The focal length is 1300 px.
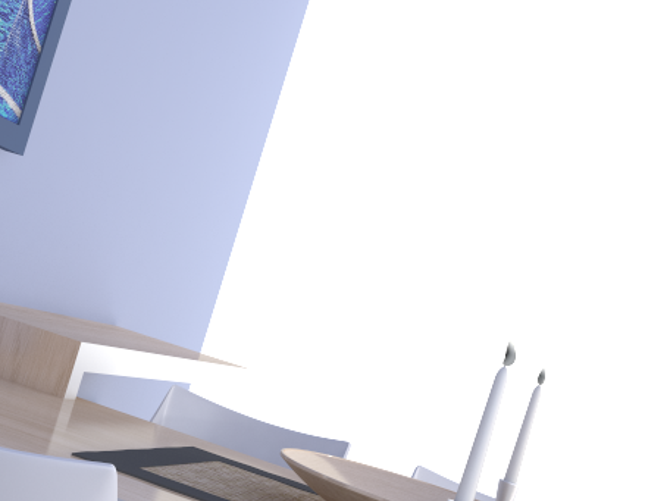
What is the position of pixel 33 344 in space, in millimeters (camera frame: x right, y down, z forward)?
(-624, 195, 2669)

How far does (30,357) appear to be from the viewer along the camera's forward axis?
2666 millimetres

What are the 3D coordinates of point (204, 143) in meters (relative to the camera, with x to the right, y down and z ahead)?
(-0.43, -0.35, 4.32)

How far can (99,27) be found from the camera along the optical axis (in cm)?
336

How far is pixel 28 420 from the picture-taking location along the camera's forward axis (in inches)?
84.1

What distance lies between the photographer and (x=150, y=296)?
422 cm

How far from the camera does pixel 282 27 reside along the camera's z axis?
15.6 feet

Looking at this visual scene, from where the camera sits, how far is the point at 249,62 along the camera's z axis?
14.8 feet

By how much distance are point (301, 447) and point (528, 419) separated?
26.0 inches

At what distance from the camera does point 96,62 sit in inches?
134

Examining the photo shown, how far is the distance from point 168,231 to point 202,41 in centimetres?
62

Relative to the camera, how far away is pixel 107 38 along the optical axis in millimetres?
3429

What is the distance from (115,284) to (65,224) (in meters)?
0.47

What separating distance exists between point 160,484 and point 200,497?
0.06 m

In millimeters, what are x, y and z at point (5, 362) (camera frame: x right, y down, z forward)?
(-685, 233, 2677)

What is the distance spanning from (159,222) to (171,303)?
0.40 m

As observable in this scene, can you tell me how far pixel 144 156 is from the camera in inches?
152
